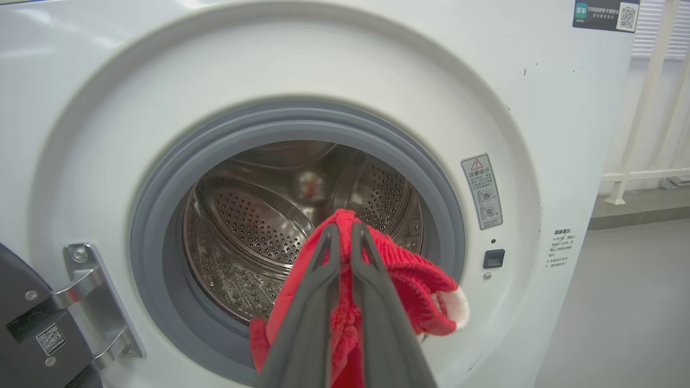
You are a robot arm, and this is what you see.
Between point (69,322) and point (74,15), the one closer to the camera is point (74,15).
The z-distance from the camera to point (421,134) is 0.208 m.
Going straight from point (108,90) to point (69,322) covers 0.190 m.
